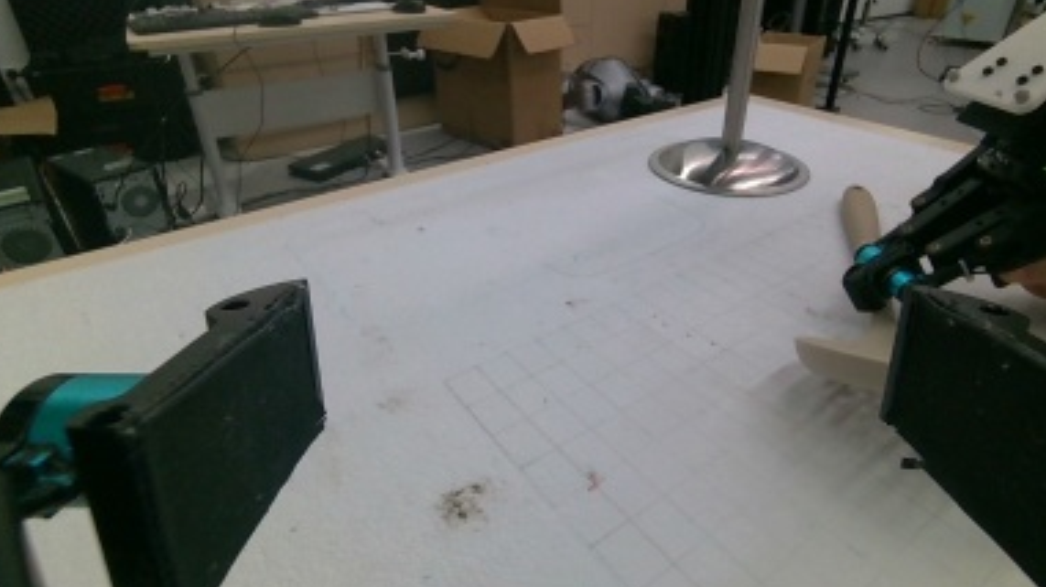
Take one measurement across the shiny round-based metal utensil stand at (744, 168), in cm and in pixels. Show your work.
Real span ≈ 14.4 cm
Edge pixels: (649, 161), (807, 174)
Span in pixels = √((807 - 649)² + (174 - 161)²) = 159 px
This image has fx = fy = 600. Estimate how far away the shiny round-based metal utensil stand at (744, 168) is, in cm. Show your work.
Depth = focal length · real span / span in pixels = 600 · 14.4 / 159 = 54.3 cm
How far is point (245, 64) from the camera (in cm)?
191.4
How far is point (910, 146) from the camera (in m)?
0.619
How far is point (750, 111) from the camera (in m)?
0.732
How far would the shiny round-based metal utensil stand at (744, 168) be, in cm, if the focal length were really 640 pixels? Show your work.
Depth = focal length · real span / span in pixels = 640 · 14.4 / 159 = 58.0 cm
